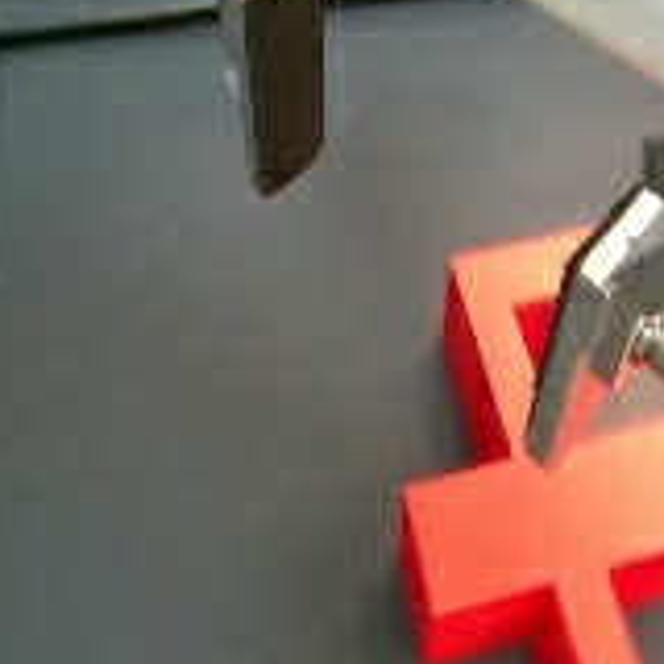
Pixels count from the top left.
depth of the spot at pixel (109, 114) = 32 centimeters.
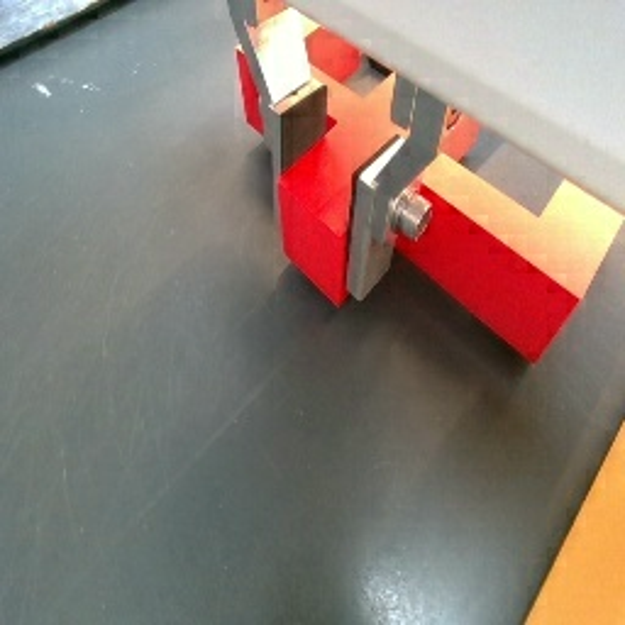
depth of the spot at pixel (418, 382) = 14 centimeters.
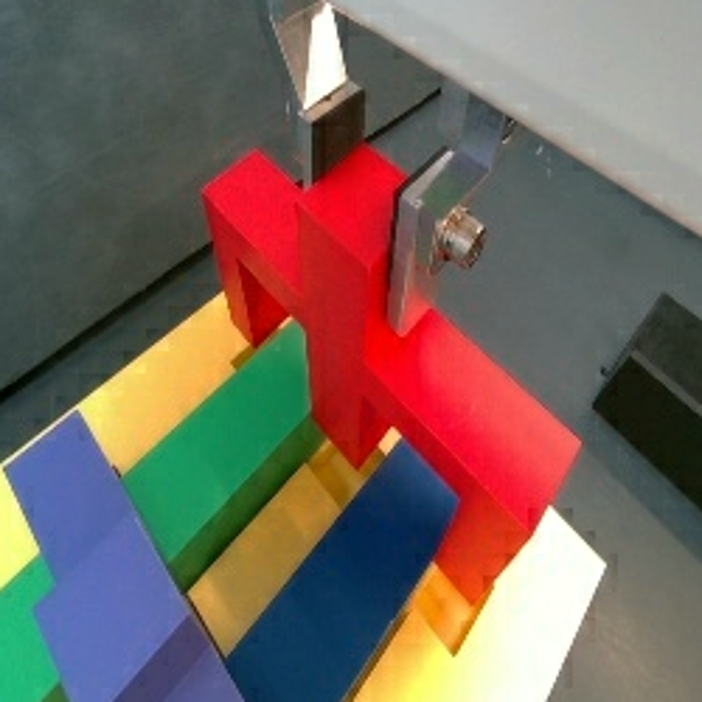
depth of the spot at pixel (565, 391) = 33 centimeters.
